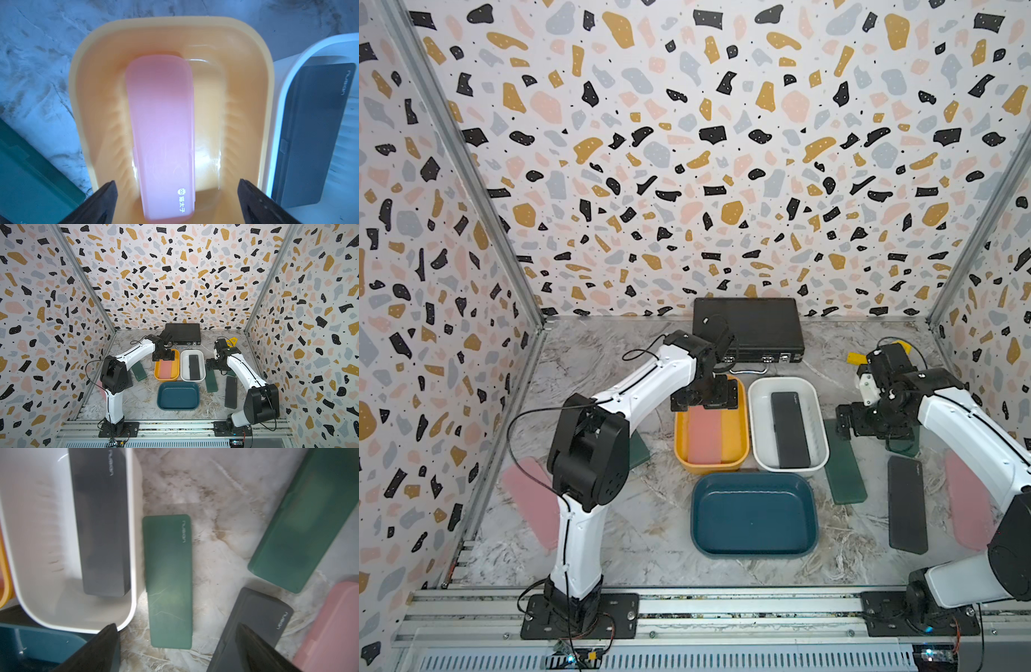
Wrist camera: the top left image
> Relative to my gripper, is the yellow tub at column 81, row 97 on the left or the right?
left
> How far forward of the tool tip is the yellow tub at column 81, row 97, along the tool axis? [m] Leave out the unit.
0.032
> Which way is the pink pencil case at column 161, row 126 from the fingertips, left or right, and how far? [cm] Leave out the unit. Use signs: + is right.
-1.9
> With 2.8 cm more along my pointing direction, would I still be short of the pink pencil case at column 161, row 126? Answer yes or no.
Yes
